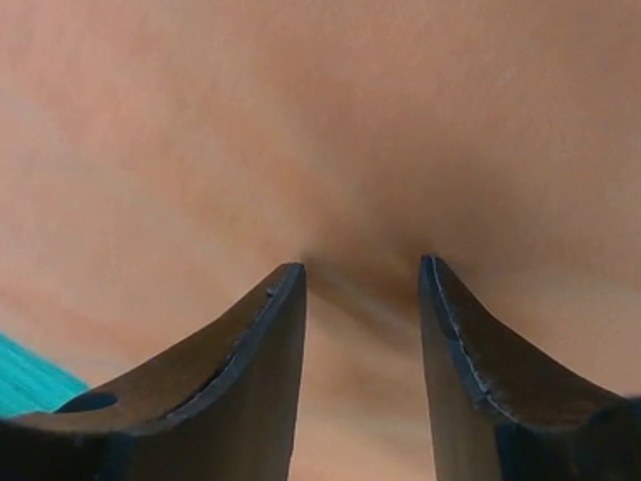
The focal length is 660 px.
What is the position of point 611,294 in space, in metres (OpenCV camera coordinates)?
(0.063, 0.012, 0.139)

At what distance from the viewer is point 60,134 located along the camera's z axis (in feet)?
0.494

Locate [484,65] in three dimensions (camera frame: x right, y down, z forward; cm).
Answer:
(3.0, -3.2, 11.6)

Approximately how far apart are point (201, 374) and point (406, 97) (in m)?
0.066

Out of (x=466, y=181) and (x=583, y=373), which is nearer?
(x=466, y=181)

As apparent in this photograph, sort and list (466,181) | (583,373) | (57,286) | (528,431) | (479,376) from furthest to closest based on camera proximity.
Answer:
(57,286) → (583,373) → (466,181) → (479,376) → (528,431)

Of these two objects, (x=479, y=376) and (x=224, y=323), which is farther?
(x=224, y=323)

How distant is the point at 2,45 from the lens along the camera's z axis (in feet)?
0.460

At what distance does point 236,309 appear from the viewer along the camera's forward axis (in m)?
0.115

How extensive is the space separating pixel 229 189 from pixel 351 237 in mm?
29

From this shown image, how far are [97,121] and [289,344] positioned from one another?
66 millimetres

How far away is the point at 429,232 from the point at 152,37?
0.069m

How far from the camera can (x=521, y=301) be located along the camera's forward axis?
146 millimetres

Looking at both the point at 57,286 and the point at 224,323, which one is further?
the point at 57,286

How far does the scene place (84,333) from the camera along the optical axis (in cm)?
19.0

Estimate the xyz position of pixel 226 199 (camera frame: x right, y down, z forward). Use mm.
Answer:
(-21, -9, 150)

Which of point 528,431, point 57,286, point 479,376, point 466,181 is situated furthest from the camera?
point 57,286

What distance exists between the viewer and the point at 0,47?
141mm

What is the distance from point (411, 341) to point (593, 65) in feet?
0.260

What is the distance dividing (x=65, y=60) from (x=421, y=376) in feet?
0.360

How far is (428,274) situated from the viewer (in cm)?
13.2

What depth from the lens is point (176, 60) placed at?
0.132m

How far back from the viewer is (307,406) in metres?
0.186
